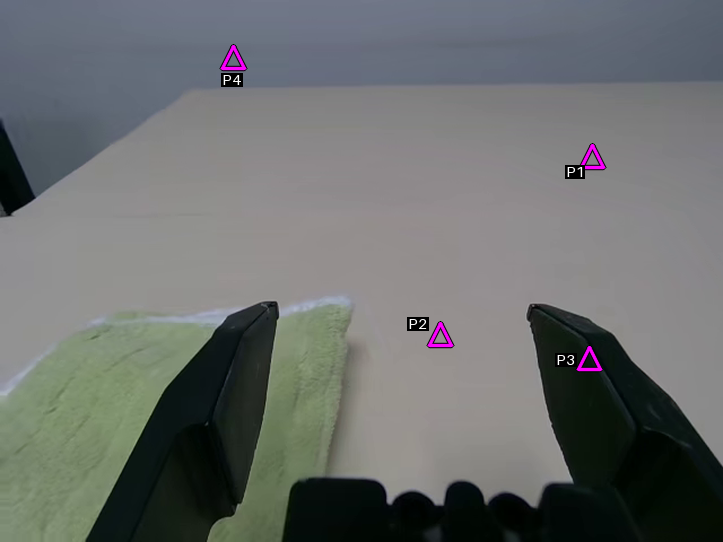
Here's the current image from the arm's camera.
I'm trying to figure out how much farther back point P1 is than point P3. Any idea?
Depth difference is 17.2 inches.
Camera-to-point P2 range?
Looks like 10.4 inches.
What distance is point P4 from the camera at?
38.3 inches, roughly.
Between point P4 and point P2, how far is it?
Approximately 36.7 inches.
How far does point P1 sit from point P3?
I get 20.4 inches.
